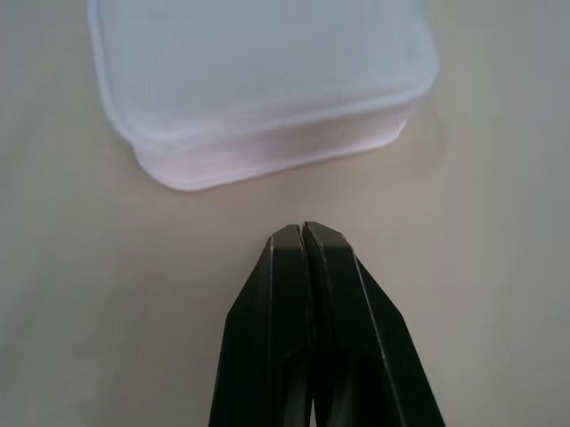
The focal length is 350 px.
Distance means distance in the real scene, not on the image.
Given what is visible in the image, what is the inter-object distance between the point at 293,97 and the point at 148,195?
2.14 inches

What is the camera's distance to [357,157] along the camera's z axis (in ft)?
0.384

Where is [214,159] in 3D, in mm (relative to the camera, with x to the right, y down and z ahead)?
(-18, -15, 98)

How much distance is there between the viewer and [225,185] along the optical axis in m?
0.112

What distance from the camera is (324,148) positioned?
0.362ft

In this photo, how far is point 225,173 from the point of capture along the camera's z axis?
108 mm

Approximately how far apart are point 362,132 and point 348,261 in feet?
0.171

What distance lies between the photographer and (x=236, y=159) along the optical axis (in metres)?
0.102

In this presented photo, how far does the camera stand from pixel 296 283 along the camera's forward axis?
67 millimetres

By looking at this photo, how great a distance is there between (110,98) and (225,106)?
0.031 meters

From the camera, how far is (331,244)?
74 mm

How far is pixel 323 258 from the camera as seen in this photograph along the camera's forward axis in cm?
7.0

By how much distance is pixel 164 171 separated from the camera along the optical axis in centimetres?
10.5

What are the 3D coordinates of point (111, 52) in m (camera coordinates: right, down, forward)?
(-0.046, -0.044, 0.095)

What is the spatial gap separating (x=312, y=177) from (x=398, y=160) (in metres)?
0.030

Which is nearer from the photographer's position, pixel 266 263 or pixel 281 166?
pixel 266 263

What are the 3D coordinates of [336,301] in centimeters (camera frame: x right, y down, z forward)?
(1.0, 1.5, 6.1)

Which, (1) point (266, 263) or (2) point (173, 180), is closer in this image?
(1) point (266, 263)

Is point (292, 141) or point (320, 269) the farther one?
point (292, 141)

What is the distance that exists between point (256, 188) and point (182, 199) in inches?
0.93

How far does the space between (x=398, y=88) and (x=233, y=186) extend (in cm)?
5.6
